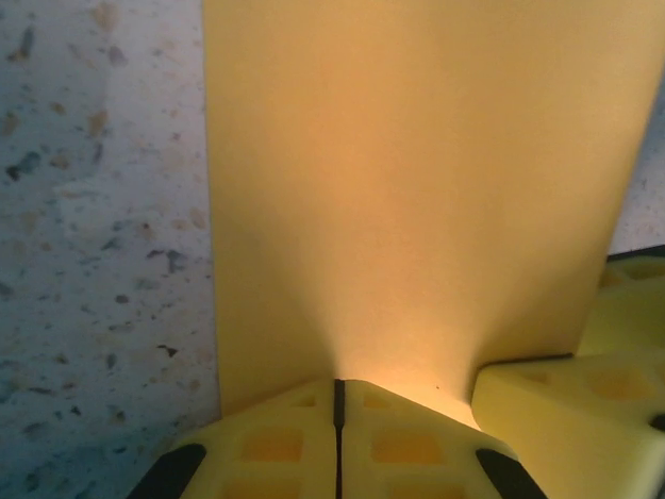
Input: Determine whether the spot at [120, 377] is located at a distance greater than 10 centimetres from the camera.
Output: nope
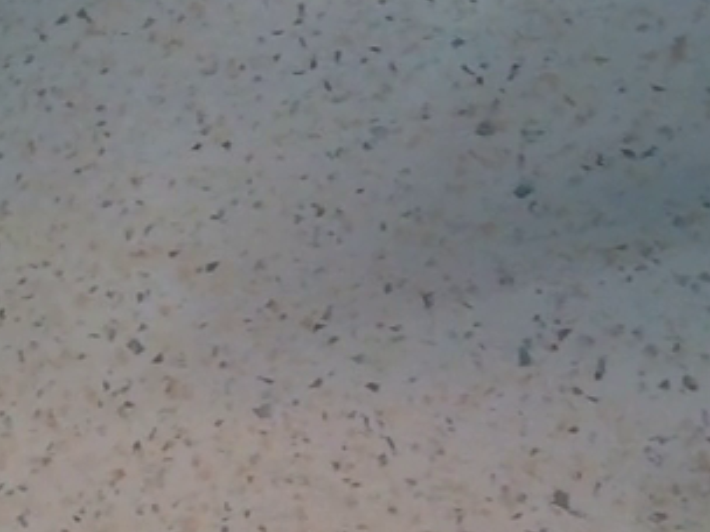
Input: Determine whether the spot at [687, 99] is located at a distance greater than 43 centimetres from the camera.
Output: nope
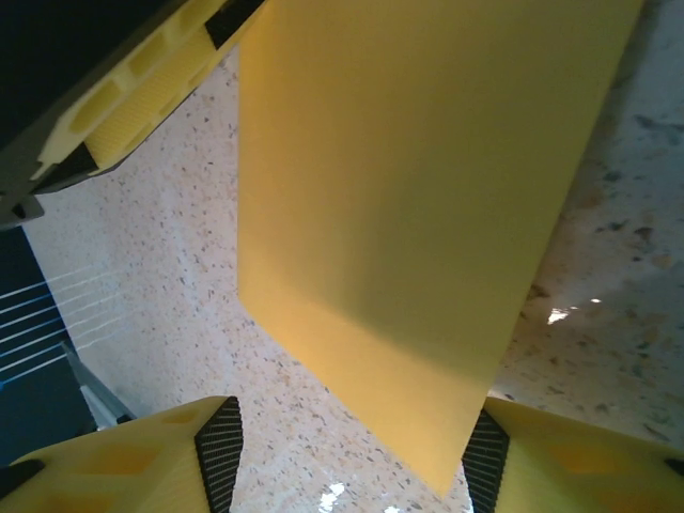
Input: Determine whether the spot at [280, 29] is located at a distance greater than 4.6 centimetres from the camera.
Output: yep
